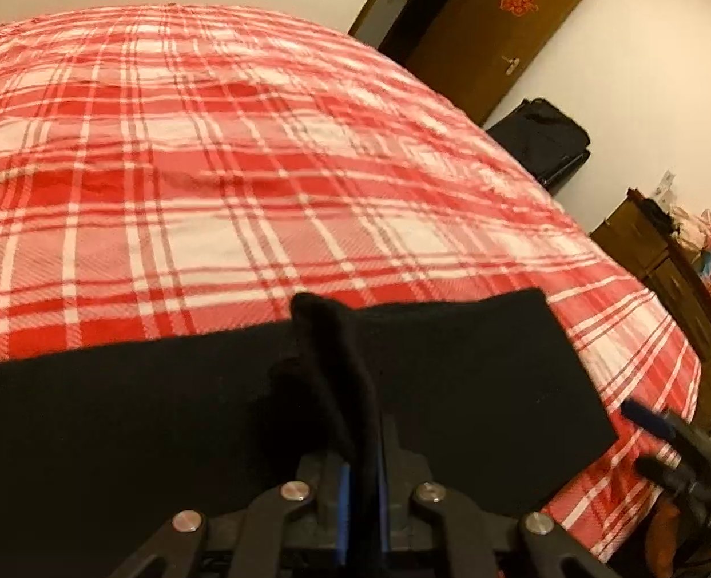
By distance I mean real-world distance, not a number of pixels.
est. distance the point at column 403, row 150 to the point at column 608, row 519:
17.7 in
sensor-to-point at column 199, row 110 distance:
11.7 in
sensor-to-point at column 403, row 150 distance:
16.5 in
